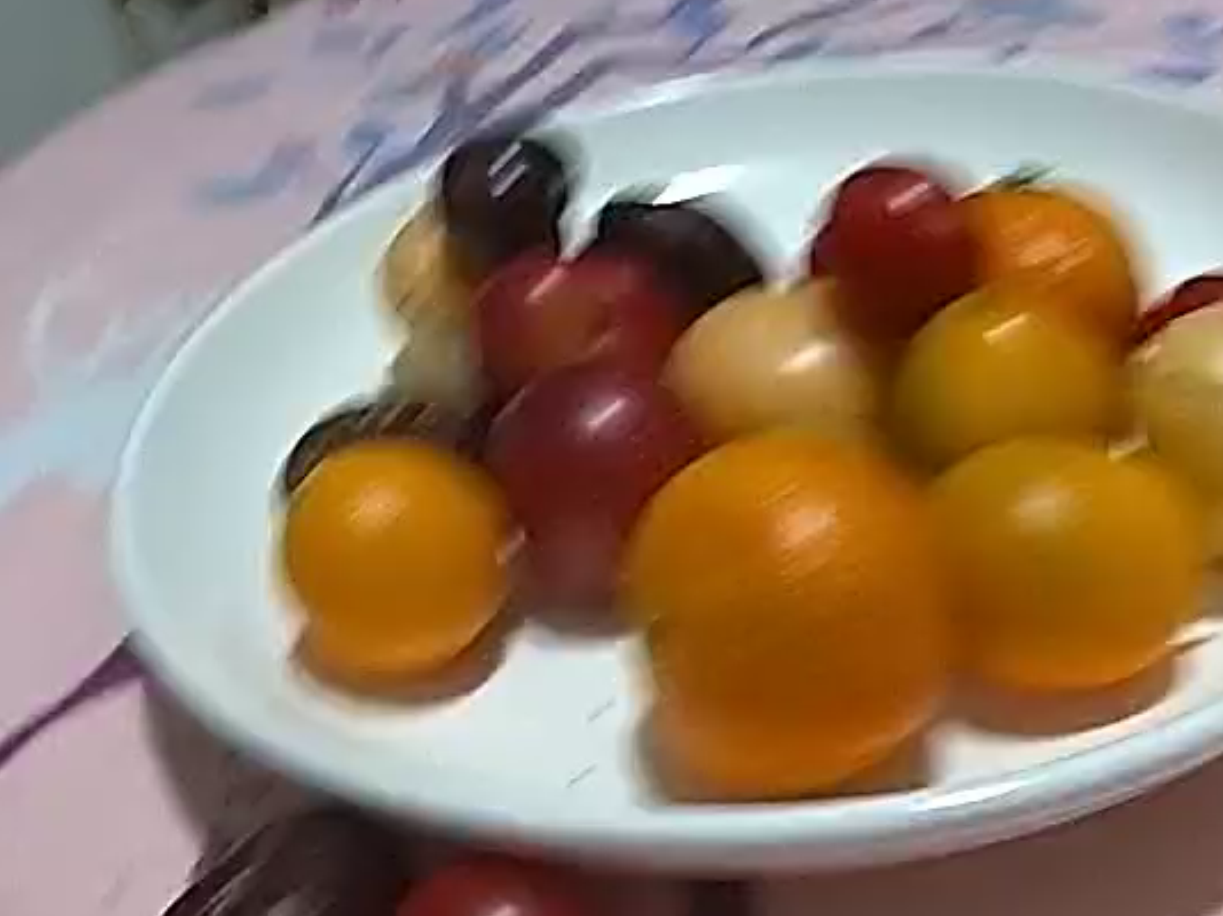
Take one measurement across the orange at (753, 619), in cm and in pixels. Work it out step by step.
Actual size ~ 3.8 cm
Opposite edges: (643, 641), (940, 584)
Apparent size = sqrt((940 - 643)**2 + (641 - 584)**2) = 302 px
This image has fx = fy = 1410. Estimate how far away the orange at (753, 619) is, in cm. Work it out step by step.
Depth = focal length * actual size / apparent size = 1410 * 3.8 / 302 = 17.7 cm
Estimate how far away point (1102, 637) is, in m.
0.185
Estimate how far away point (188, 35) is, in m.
1.557
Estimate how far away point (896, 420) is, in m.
0.223
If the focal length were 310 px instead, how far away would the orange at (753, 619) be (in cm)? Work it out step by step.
Depth = focal length * actual size / apparent size = 310 * 3.8 / 302 = 3.9 cm
